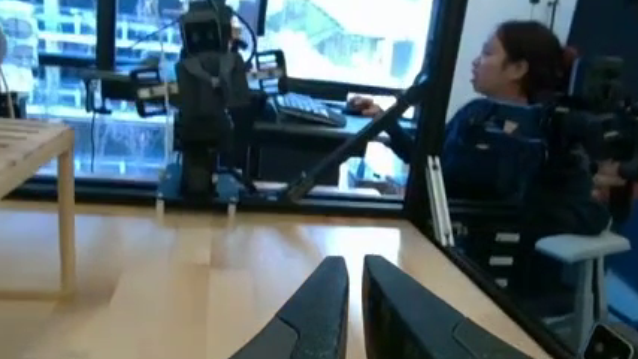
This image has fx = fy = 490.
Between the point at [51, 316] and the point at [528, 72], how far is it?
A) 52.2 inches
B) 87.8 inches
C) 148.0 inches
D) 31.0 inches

A

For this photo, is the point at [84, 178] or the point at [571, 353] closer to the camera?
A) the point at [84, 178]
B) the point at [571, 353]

B

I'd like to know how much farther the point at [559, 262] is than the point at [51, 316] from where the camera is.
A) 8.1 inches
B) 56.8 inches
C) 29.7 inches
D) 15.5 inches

C

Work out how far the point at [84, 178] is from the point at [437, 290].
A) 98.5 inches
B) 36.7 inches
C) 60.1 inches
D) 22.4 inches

D

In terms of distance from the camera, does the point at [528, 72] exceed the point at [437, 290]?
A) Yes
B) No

A

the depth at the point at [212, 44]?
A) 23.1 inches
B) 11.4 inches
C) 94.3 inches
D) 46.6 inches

A

